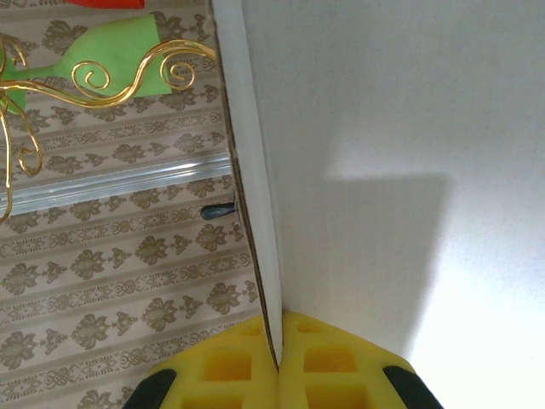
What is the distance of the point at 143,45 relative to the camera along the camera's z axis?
0.34 metres

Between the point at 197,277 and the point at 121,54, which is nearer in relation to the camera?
the point at 121,54

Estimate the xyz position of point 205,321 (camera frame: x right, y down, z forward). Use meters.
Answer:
(-0.143, 0.242, 0.683)

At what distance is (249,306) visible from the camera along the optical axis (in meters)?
0.70

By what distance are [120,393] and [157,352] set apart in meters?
0.09

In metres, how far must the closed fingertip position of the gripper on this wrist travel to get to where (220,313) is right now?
0.64

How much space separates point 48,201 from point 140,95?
1.799 feet

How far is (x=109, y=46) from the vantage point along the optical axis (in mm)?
332

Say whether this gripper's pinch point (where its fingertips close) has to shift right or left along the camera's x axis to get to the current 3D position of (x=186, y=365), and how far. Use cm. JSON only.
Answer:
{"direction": "left", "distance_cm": 1.9}

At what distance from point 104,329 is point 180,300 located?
15.5cm

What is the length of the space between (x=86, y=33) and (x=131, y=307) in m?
0.53

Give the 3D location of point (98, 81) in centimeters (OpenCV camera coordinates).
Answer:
(-17.8, -12.4, 33.2)

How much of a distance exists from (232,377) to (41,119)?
68.9cm

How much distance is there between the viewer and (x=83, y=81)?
329mm

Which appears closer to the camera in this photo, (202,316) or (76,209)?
(202,316)

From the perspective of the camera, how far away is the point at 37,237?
0.73 m

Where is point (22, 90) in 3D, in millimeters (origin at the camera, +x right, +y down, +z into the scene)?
(-274, -123, 356)

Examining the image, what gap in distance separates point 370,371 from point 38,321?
79.9 centimetres

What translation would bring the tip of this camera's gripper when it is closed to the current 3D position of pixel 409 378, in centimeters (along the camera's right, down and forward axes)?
(2.3, -0.4, -3.4)

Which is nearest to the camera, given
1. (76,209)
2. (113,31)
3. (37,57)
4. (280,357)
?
(280,357)

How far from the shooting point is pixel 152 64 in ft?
1.09

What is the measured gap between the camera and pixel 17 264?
0.70 metres

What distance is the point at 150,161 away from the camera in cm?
77.8

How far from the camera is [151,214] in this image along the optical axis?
2.547 ft

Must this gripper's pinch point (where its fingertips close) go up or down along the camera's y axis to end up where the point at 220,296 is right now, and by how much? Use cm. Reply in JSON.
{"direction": "down", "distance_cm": 16.2}

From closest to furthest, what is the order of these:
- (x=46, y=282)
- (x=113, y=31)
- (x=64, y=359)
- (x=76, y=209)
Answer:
(x=113, y=31), (x=64, y=359), (x=46, y=282), (x=76, y=209)

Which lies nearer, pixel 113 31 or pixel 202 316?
pixel 113 31
